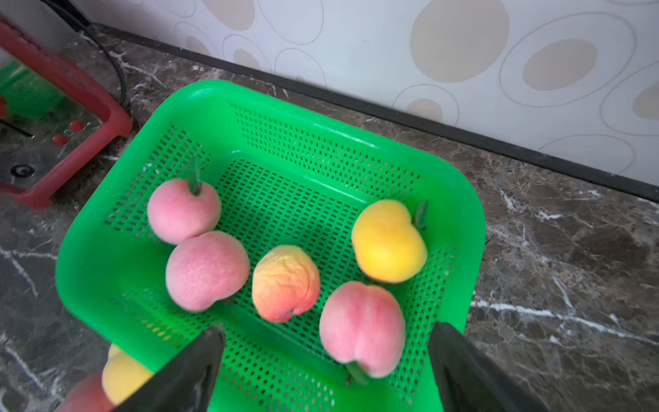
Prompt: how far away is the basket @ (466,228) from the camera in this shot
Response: Its depth is about 20.7cm.

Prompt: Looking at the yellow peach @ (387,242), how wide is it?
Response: I'd estimate 7.3cm.

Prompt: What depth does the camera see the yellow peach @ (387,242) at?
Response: 22.9cm.

